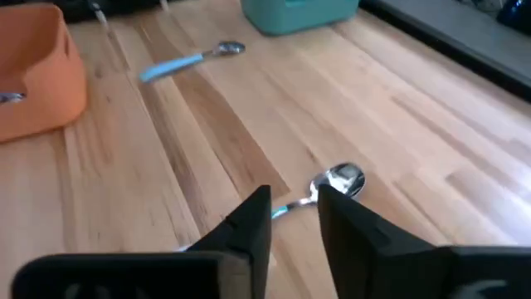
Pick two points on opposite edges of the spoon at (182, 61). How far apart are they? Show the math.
Physical size ≈ 15.0 cm
Edges: (140, 75), (241, 44)
Size in the image = √((241 - 140)² + (75 - 44)²) = 106 px
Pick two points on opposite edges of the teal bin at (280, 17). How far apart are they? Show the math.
Physical size ≈ 17.4 cm
Edges: (246, 17), (349, 17)
Size in the image = 349 - 246 = 103 px
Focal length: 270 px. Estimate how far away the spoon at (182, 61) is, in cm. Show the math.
Depth = focal length × physical size / size in the image = 270 × 15.0 / 106 = 38.2 cm
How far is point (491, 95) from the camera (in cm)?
33.9
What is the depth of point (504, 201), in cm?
24.5
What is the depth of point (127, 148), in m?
0.28
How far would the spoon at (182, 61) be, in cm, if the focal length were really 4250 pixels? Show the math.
Depth = focal length × physical size / size in the image = 4250 × 15.0 / 106 = 601.4 cm
